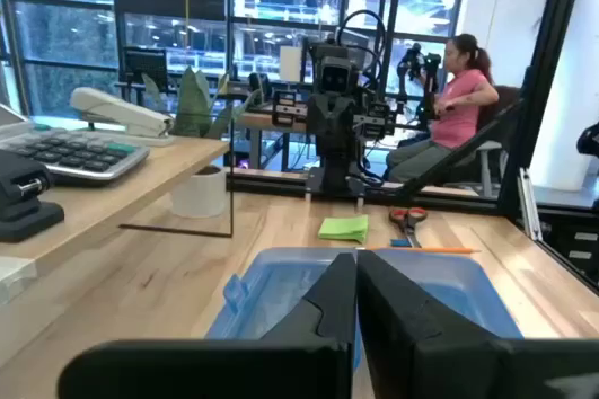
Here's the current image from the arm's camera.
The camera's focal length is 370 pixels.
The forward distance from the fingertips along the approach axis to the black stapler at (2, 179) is 8.0 cm.
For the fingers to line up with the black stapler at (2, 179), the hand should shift 17.2 cm to the left.
